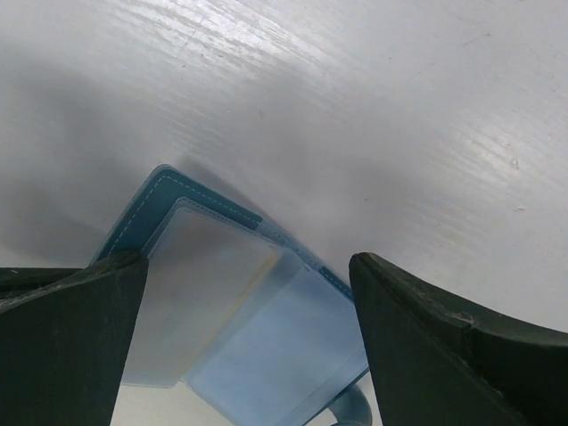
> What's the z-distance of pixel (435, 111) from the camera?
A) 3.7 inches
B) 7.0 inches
B
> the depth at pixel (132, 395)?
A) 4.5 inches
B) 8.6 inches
B
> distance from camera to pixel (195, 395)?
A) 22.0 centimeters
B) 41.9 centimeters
A
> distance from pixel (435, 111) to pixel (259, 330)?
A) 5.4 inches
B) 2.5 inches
A
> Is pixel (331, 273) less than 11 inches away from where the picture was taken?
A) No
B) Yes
B
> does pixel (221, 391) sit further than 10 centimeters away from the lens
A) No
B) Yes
B
